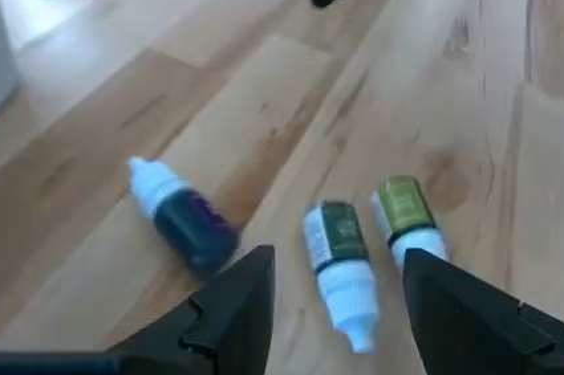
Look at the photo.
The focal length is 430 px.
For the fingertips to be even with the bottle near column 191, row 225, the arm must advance 28mm.
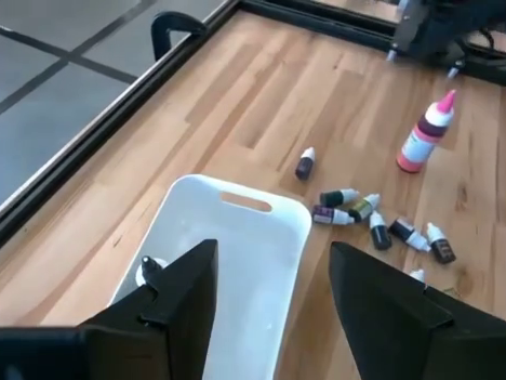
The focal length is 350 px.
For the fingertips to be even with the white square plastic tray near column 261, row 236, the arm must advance 259mm.
